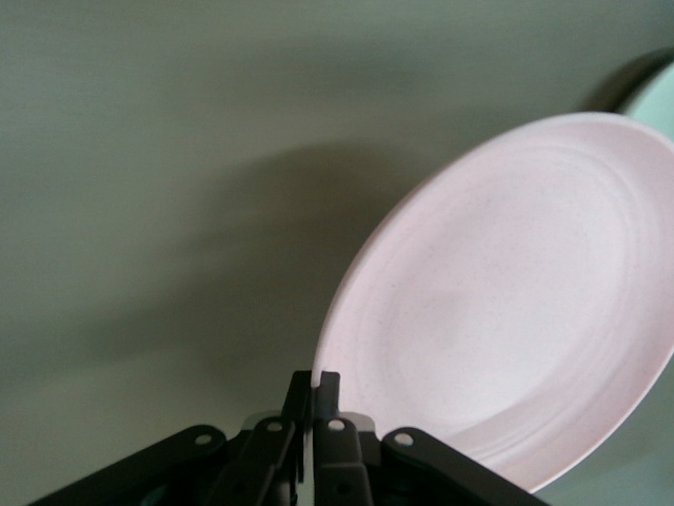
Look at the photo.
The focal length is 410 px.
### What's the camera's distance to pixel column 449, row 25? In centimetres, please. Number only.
22.6

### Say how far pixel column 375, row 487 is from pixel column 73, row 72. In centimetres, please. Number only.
21.0

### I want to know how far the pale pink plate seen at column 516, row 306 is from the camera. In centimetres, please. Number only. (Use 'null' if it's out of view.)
18.3

